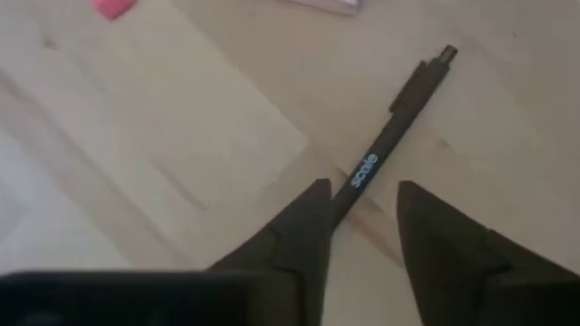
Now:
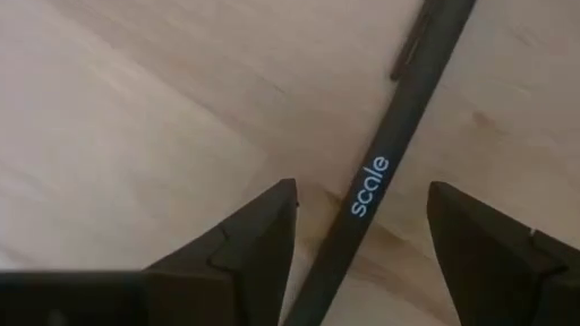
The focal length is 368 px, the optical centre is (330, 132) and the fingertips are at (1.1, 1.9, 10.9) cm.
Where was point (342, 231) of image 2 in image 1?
[344, 194]
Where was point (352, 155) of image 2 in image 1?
[359, 151]
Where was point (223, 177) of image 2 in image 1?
[282, 150]
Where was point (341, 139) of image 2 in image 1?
[355, 140]
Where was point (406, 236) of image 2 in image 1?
[383, 206]
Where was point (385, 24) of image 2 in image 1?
[391, 77]
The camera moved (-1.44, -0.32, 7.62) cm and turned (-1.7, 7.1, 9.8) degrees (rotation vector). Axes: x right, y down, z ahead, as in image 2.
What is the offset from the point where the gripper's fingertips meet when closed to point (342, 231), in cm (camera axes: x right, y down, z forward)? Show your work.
Same point in image 1: (344, 194)
Lens distortion: small
With the camera's turn undone = (344, 194) rotated by (1.7, -7.1, -9.8) degrees = (308, 184)
Parallax in y = 184 - 231 = -47 px
Pixels from centre = 184 - 132 = 52 px
Depth = (focal length · move down - pixels from centre · move ahead) / parallax = (368 · (-0.32) - 52 · 7.62) / (-47) = (-117.76 - 396.24) / (-47) = -514 / (-47) = 10.9 cm
Right of the camera = (x - centre x) · depth / focal length = (342 - 330) · 10.9 / 368 = 0.4 cm
Down from the camera = (y - centre y) · depth / focal length = (231 - 132) · 10.9 / 368 = 2.9 cm
From the fingertips = (right, down, depth) - fingertips = (0.4, 2.9, 10.9) - (1.1, 1.9, 10.9) = (-0.7, 1.0, 0.0) cm
Is that point where the fingertips would close? maybe
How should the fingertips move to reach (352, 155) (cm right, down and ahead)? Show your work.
Same point in image 1: (359, 151)
Lens distortion: small
With the camera's turn undone = (359, 151) rotated by (1.7, -7.1, -9.8) degrees = (315, 139)
Parallax in x = 315 - 352 = -37 px
Pixels from centre = 315 - 330 = -15 px
Depth = (focal length · move right - pixels from centre · move ahead) / parallax = (368 · (-1.44) - (-15) · 7.62) / (-37) = (-529.92 - (-114.3)) / (-37) = -415.62 / (-37) = 11.2 cm
Right of the camera = (x - centre x) · depth / focal length = (352 - 330) · 11.2 / 368 = 0.7 cm
Down from the camera = (y - centre y) · depth / focal length = (155 - 132) · 11.2 / 368 = 0.7 cm
From the fingertips = (right, down, depth) - fingertips = (0.7, 0.7, 11.2) - (1.1, 1.9, 10.9) = (-0.4, -1.2, 0.3) cm
Is that point where the fingertips would close? maybe
